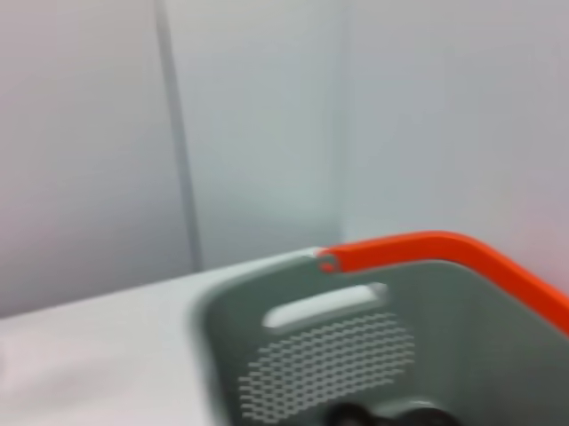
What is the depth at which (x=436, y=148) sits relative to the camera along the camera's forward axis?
566 mm

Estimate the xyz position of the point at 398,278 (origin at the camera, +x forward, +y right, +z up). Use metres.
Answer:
(0.478, 0.097, -0.055)

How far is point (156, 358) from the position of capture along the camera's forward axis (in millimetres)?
598

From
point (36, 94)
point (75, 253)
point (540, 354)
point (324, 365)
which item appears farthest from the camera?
point (75, 253)

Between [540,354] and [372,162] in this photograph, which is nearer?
[540,354]

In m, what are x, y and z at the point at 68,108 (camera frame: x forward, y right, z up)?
(0.633, -0.258, 0.126)

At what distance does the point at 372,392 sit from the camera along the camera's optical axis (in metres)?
0.535

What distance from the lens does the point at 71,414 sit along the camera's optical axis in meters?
0.536

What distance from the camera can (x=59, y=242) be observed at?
720mm

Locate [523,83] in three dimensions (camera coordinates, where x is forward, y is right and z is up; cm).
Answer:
(45.1, 19.3, 11.0)

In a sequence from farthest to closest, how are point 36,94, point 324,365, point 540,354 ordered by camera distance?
point 36,94, point 324,365, point 540,354

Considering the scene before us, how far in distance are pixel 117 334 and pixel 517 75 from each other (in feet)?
1.635

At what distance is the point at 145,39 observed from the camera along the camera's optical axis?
24.33 inches

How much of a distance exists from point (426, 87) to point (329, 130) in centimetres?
21.7

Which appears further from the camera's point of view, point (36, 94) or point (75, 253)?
point (75, 253)

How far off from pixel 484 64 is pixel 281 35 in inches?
10.83

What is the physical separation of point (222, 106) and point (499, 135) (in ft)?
1.139

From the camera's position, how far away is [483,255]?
0.455 meters

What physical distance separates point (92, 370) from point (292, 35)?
0.453 meters

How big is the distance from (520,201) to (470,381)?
0.573ft

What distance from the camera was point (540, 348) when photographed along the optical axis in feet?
1.388

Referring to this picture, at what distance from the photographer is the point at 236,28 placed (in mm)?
643

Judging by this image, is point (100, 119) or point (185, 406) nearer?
point (185, 406)
